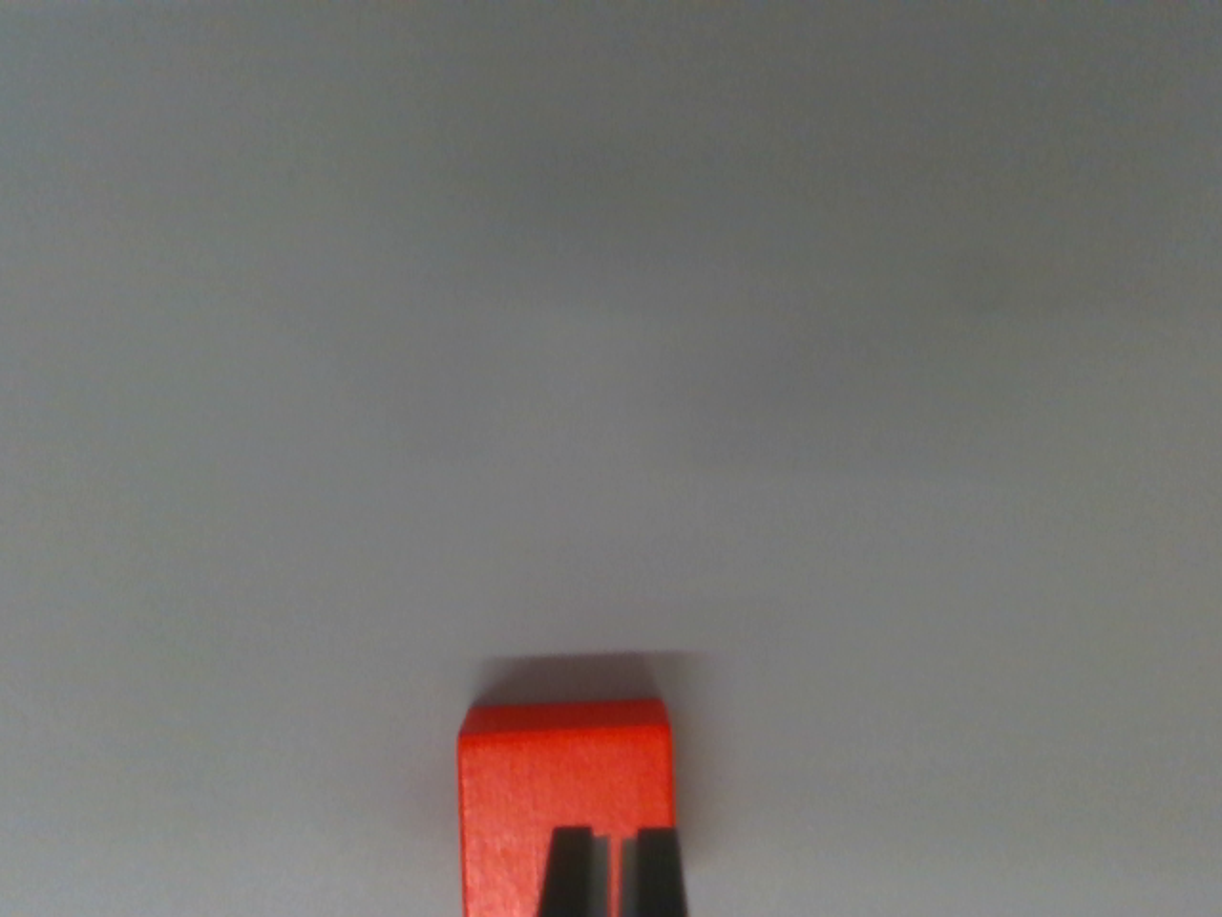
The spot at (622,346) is 0.0 cm above the table.
